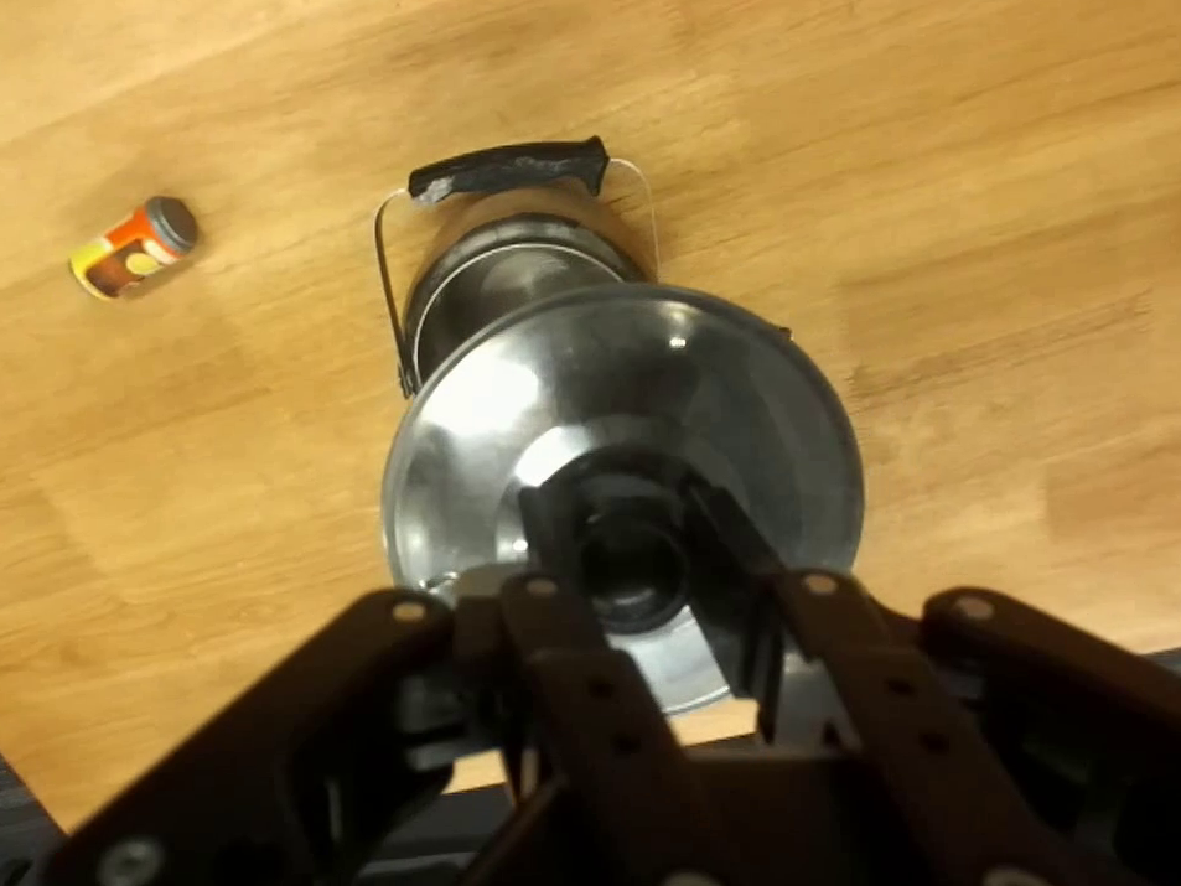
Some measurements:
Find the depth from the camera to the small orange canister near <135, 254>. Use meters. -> Approximately 0.407 meters.
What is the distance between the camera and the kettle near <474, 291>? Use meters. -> I'd say 0.355 meters.
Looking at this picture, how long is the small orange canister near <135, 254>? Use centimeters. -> Maybe 6.0 centimeters.
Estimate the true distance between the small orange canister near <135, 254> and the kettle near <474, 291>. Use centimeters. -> Looks like 16.2 centimeters.
